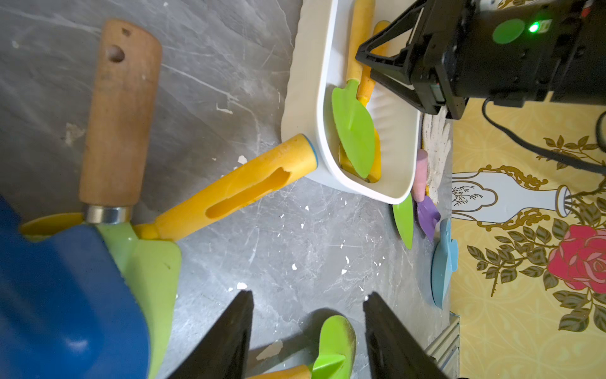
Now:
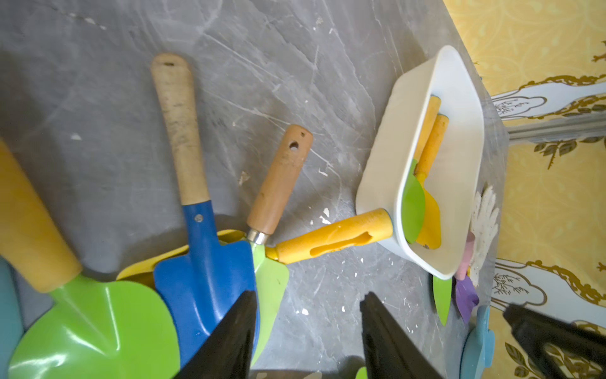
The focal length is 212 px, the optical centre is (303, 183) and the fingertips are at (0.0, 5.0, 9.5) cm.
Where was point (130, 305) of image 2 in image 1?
out of view
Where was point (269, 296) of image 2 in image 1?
[158, 289]
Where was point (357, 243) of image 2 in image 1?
[277, 186]
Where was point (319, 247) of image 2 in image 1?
[218, 205]
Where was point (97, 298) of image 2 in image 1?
out of view
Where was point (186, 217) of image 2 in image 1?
out of view
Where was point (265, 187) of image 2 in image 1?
[89, 134]
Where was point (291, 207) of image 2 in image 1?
[181, 163]
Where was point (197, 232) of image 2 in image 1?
out of view
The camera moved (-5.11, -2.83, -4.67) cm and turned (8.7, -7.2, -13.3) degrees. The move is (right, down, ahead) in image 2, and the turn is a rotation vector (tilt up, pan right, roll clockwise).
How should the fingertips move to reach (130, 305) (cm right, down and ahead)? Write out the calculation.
Same point in image 1: out of view, so can't triangulate
Depth ~ 13.0 cm
Right of the camera ~ -10.7 cm
Down from the camera ~ 7.0 cm
From the fingertips = (right, down, depth) - fingertips = (-10.7, 7.0, 13.0) - (0.0, 5.0, 9.5) = (-10.7, 2.0, 3.5) cm
Would closing now pinch that exact spot? no
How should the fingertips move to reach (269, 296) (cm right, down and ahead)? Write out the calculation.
Same point in image 1: (158, 289)
Lens distortion: small
With the camera's turn undone = (158, 289) rotated by (-8.7, 7.2, 13.3) degrees = (162, 287)
Parallax in x = 162 - 269 = -107 px
Pixels from centre = 162 - 303 = -141 px
Depth = (focal length * move right - pixels from centre * move ahead) / parallax = (212 * (-5.11) - (-141) * (-4.67)) / (-107) = (-1083.32 - 658.47) / (-107) = -1741.79 / (-107) = 16.3 cm
Right of the camera ~ -2.7 cm
Down from the camera ~ 8.2 cm
From the fingertips = (right, down, depth) - fingertips = (-2.7, 8.2, 16.3) - (0.0, 5.0, 9.5) = (-2.7, 3.2, 6.8) cm
Would closing now pinch that exact spot? no
